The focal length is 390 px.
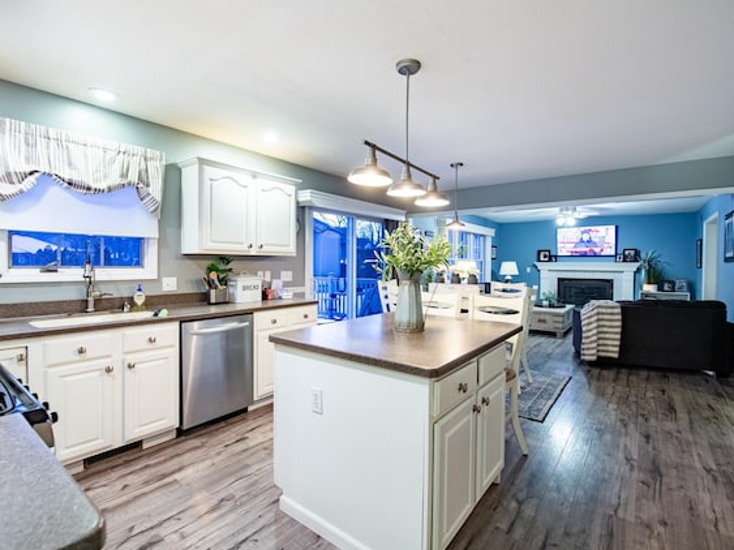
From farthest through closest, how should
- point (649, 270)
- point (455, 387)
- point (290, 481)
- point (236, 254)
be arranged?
point (649, 270), point (236, 254), point (290, 481), point (455, 387)

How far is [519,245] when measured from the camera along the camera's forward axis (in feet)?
33.7

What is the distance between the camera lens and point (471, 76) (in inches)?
94.3

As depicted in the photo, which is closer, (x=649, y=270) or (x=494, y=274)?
(x=649, y=270)

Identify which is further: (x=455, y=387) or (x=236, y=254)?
(x=236, y=254)

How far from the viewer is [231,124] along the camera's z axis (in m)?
3.23

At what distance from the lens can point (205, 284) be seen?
11.7 feet

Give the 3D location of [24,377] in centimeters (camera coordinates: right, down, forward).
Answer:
(-187, 56, 213)

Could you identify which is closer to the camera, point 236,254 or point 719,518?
point 719,518

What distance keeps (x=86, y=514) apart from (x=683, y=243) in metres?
10.6

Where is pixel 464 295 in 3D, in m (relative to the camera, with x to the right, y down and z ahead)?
(1.01, 0.21, 4.07)

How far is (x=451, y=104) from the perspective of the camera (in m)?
2.82

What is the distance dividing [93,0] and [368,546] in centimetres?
271

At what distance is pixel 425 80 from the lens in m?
2.45

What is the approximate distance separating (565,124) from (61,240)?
396 cm

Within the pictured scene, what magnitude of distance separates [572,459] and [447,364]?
68.0 inches

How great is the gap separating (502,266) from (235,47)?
27.0ft

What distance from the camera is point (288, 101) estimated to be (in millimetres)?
2777

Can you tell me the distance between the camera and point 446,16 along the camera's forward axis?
183 cm

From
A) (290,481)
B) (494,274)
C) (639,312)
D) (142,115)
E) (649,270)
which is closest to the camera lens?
(290,481)

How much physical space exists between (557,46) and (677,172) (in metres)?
3.18

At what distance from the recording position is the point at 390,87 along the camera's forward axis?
2.55 metres

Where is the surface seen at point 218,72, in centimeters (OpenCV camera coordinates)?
(-91, -123, 238)
